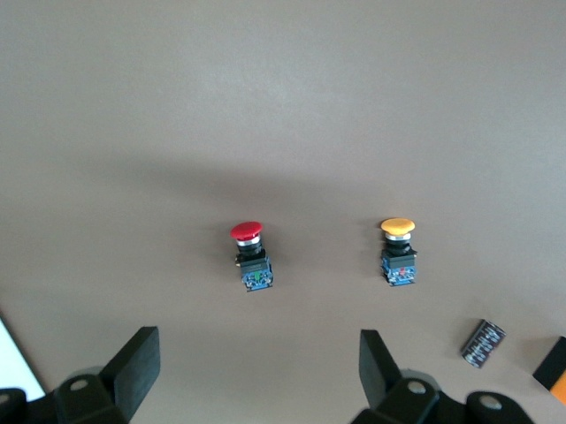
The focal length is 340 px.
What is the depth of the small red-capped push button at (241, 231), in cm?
40.8
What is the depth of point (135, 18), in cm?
35.7
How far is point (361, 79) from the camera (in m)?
0.39
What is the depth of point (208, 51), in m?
0.37
